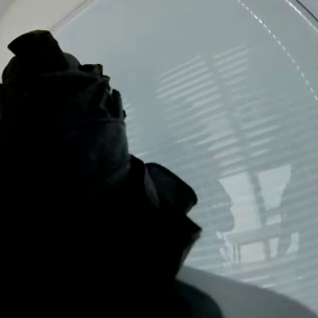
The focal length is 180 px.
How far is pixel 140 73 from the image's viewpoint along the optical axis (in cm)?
58.8

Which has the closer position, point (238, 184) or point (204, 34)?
point (238, 184)

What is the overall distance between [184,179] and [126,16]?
0.68 m

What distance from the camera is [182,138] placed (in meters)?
0.52

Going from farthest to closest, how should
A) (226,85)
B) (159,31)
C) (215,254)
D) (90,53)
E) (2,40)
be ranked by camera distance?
(2,40) > (90,53) > (159,31) > (226,85) > (215,254)

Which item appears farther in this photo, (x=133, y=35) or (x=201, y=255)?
(x=133, y=35)

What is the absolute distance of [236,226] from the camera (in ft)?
1.44

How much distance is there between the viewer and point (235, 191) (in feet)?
1.50

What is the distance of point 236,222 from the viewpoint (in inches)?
17.41

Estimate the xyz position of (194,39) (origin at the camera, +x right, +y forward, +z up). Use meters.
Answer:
(0.134, 0.557, 0.367)

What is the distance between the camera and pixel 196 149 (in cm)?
50.0

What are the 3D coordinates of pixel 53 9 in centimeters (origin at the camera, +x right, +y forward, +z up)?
(-55.5, 84.5, 98.1)

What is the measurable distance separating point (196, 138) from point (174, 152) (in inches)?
2.64

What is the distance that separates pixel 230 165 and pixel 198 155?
0.08 metres

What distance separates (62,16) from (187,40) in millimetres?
779

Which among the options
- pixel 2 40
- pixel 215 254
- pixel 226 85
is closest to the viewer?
pixel 215 254

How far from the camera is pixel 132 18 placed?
2.117ft

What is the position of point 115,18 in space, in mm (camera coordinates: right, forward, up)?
(-132, 675, 601)

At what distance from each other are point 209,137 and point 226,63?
21.9cm

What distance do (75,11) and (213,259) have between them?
1199 mm

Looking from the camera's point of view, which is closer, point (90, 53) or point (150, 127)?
point (150, 127)

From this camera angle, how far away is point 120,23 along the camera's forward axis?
66.0cm

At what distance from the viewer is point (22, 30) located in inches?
36.03
